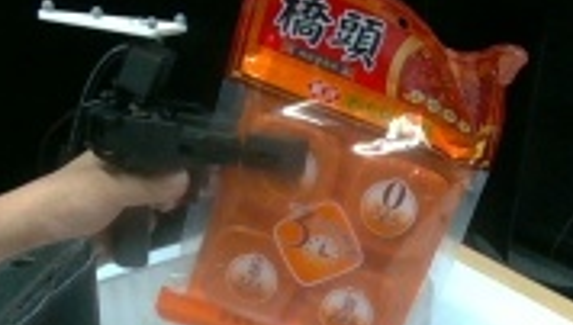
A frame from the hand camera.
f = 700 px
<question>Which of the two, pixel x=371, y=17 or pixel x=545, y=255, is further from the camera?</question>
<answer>Pixel x=545, y=255</answer>
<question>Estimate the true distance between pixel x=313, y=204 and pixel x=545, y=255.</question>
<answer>Around 153.3 centimeters</answer>
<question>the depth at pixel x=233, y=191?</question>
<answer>Around 45.9 centimeters</answer>
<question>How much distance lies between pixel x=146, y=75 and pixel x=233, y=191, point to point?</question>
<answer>Around 9.0 centimeters</answer>
